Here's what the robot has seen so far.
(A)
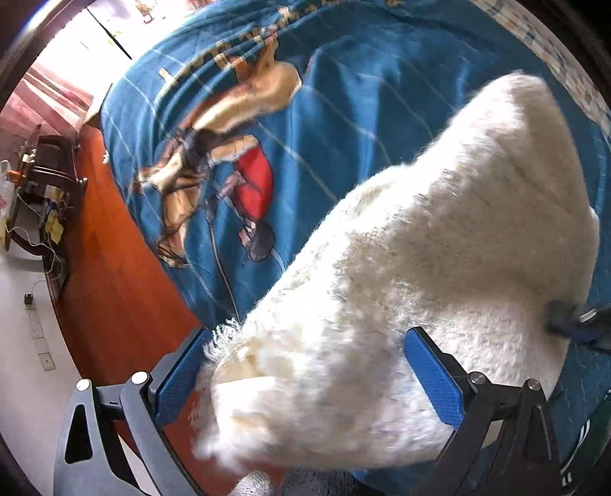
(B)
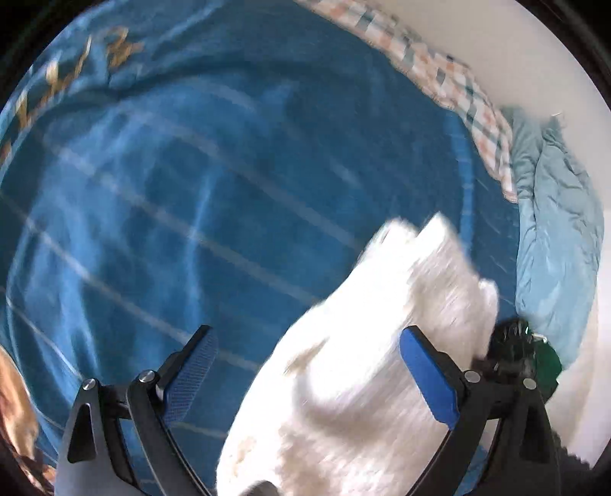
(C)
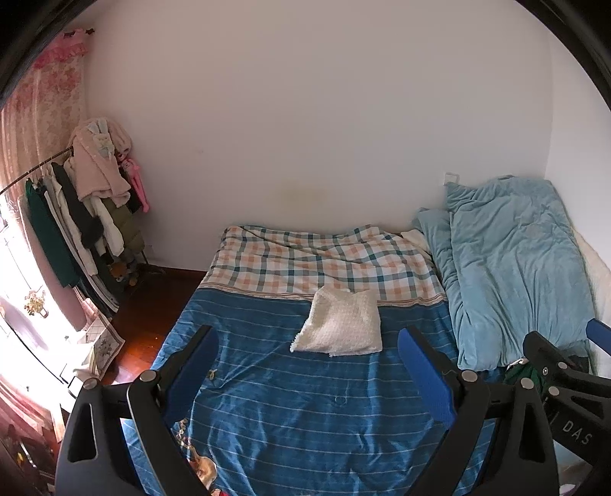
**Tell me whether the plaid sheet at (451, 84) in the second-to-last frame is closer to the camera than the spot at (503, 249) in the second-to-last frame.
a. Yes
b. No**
b.

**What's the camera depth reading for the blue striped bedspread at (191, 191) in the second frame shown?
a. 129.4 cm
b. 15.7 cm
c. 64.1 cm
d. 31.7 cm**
b.

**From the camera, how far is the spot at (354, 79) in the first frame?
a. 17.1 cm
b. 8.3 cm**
a.

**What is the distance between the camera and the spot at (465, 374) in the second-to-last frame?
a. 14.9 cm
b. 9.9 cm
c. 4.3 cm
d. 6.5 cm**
d.

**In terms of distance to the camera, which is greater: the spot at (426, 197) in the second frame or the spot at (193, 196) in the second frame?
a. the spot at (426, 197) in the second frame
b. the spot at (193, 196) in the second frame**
a.

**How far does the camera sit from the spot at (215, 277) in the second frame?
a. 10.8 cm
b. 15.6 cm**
b.

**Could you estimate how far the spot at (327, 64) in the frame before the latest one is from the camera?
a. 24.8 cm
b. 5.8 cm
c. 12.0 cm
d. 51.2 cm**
a.

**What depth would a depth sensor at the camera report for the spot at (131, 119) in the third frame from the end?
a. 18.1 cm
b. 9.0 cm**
a.

